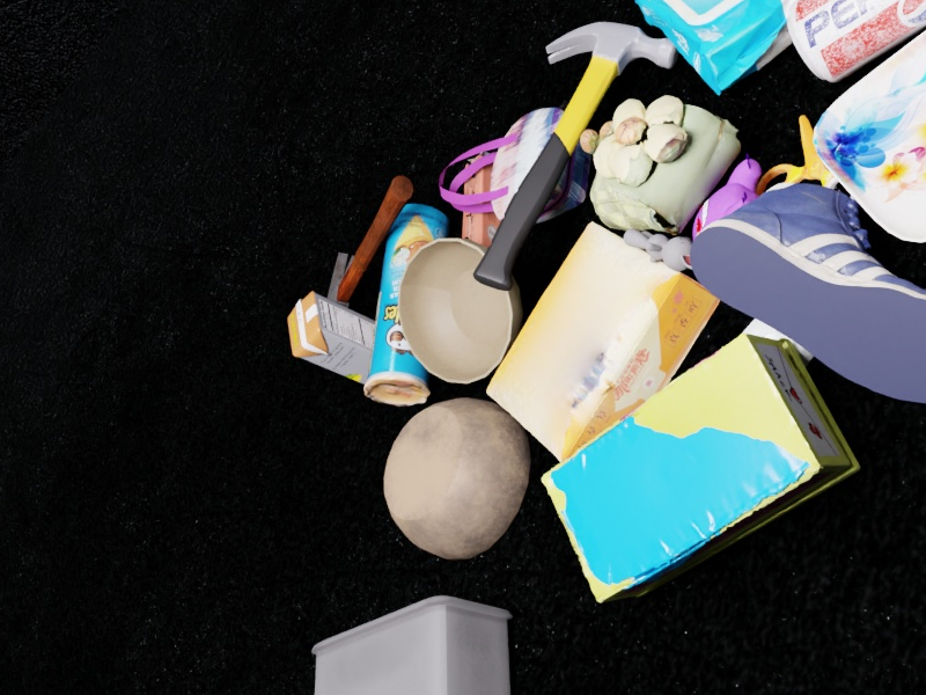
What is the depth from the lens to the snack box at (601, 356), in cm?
96.9
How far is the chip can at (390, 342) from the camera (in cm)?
120.8
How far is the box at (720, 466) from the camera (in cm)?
82.3
